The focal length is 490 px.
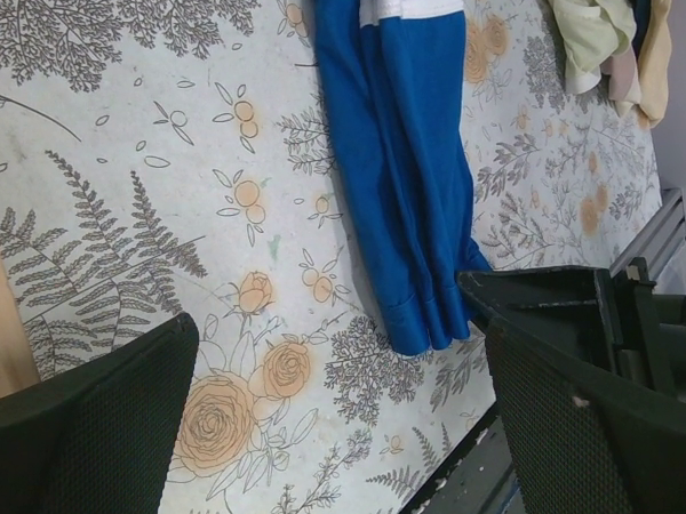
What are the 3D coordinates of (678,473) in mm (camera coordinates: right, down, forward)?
(44, 28, 62)

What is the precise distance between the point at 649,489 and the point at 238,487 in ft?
0.588

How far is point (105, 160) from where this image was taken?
0.179m

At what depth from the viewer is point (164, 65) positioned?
0.195 m

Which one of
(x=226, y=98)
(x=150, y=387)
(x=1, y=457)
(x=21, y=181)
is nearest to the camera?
(x=1, y=457)

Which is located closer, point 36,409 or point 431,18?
point 36,409

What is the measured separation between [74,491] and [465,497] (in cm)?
29.0

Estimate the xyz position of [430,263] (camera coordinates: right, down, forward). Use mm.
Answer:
(45, 3, 256)

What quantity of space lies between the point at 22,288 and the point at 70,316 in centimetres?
1.7

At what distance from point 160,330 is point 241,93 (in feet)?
0.420

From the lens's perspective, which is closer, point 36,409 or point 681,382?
point 36,409

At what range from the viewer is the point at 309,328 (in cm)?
23.8

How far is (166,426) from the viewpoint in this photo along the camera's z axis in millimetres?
123

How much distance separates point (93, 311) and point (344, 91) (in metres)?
0.154

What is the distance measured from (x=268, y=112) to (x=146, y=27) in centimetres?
5.9

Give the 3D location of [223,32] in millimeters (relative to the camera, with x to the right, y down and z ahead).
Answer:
(-52, -97, 213)

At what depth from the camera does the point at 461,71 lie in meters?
0.281

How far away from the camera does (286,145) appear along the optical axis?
0.233 meters

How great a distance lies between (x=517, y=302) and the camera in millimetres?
283

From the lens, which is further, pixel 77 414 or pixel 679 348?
pixel 679 348

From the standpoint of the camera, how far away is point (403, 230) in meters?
0.253

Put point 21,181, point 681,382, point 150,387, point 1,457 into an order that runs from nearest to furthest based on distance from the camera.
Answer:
point 1,457 → point 150,387 → point 21,181 → point 681,382

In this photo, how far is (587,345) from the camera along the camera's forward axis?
269 millimetres
